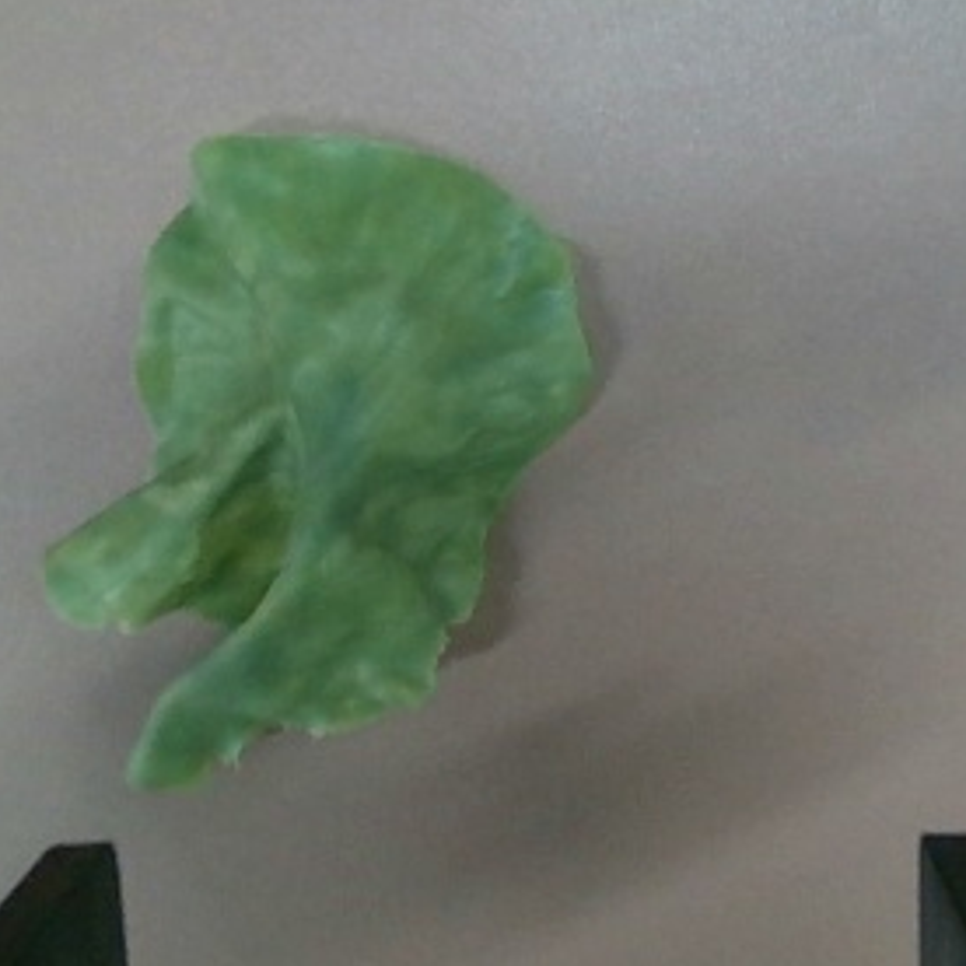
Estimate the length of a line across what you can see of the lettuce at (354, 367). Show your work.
Actual span: about 12.9 cm
Endpoints: (223, 764), (425, 153)
Apparent span = sqrt((425 - 223)^2 + (764 - 153)^2) = 644 px
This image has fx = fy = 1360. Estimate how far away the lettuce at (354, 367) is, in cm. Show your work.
Distance = focal length * actual span / apparent span = 1360 * 12.9 / 644 = 27.2 cm
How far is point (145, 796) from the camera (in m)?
0.286
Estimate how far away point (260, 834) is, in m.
0.288
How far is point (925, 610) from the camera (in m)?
0.278
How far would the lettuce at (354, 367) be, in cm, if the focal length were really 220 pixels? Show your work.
Distance = focal length * actual span / apparent span = 220 * 12.9 / 644 = 4.4 cm
